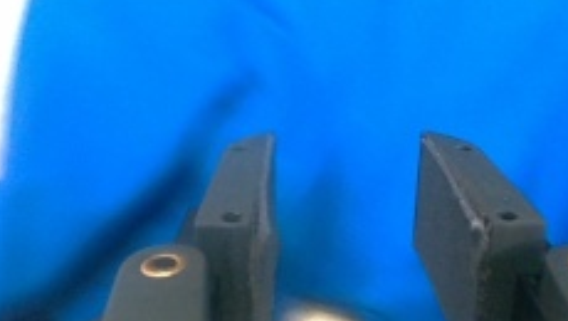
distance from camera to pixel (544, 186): 0.15 meters
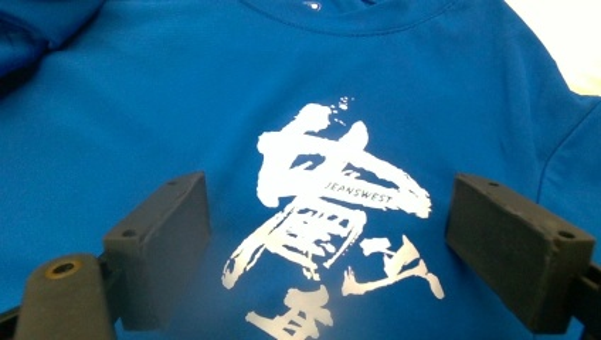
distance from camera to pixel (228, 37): 0.14 meters
